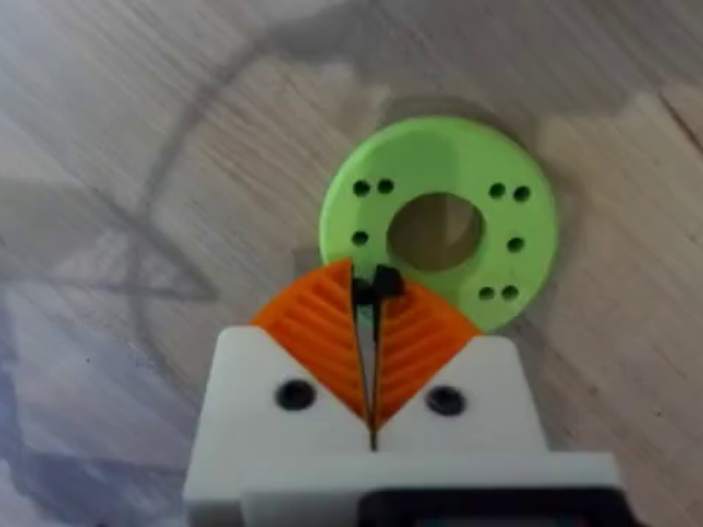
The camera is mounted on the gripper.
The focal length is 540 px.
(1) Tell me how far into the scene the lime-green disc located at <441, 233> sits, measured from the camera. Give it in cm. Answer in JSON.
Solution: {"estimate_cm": 20.7}
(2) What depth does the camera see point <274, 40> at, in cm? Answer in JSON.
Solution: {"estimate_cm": 19.4}
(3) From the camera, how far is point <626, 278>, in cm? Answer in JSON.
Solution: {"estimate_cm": 21.5}
